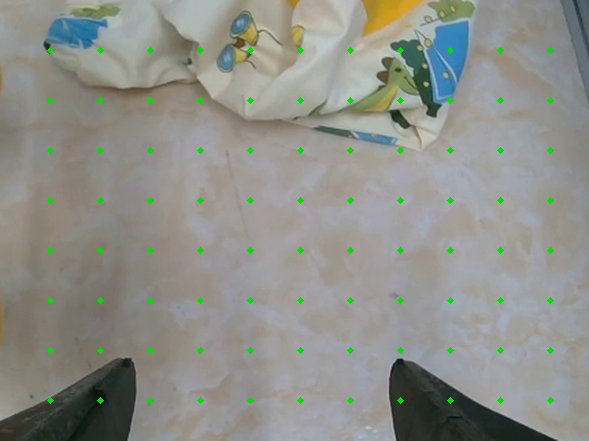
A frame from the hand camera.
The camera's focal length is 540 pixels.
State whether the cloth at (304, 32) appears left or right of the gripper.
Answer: Right
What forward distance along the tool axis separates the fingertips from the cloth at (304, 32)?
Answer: Around 25.2 cm
